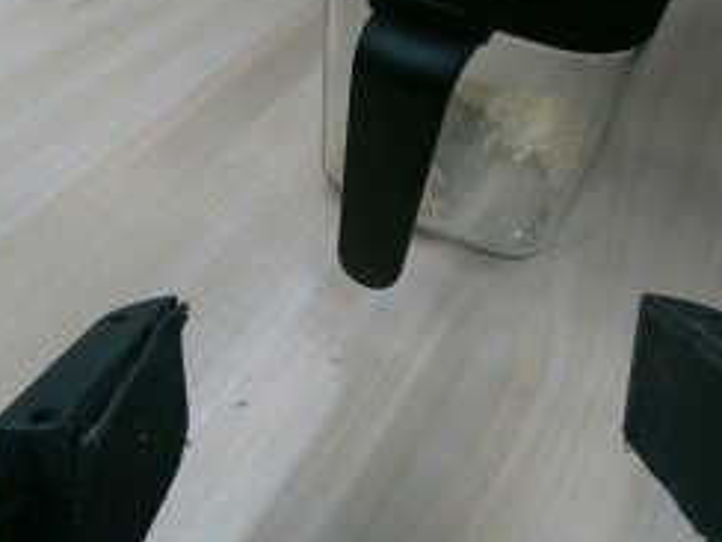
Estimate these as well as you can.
the spot at pixel <386, 330> distance to camera: 6.4 inches
the container at <480, 155> vs the black handle at <392, 140> depth delta: 1.3 inches
distance from the container at <480, 155> to the black handle at <392, 140>: 1.6 inches
camera range gap the spot at pixel <637, 202> over the spot at pixel <569, 146>: 1.9 inches
farthest of the spot at pixel <557, 303> and the spot at pixel <57, 484>: the spot at pixel <557, 303>
